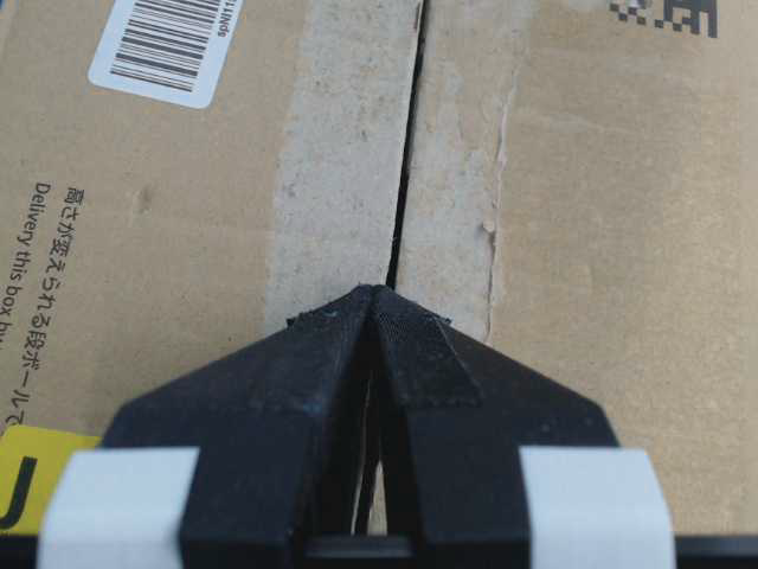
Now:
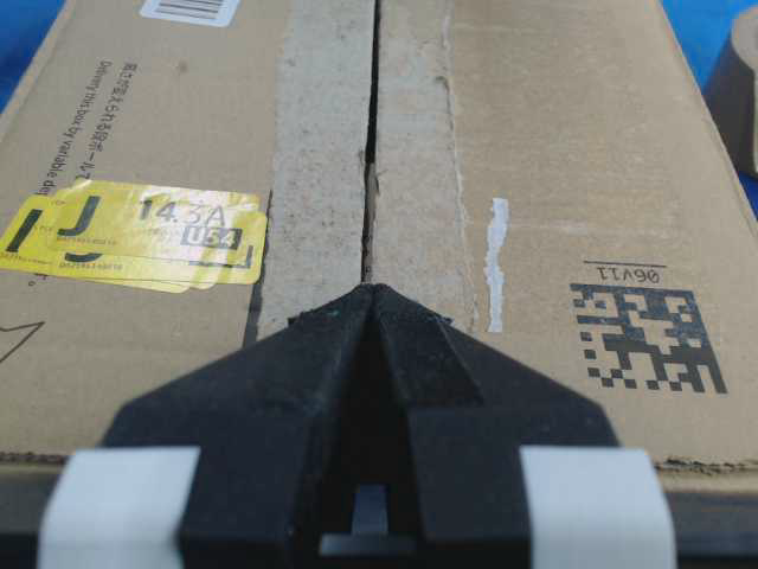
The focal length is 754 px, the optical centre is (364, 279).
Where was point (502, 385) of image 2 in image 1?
on the gripper
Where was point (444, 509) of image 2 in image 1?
on the gripper
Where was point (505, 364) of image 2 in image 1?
on the gripper
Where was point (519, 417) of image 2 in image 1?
on the gripper
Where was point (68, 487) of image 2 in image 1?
on the gripper
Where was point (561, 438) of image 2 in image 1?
on the gripper
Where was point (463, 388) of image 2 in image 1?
on the gripper
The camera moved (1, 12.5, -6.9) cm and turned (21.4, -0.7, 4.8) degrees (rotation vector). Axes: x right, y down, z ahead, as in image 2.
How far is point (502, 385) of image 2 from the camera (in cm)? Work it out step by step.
Match in image 1: it moves with the camera, so can't triangulate
Depth ≈ 8.5 cm
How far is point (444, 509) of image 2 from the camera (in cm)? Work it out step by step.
Match in image 1: it moves with the camera, so can't triangulate
Depth ≈ 6.5 cm
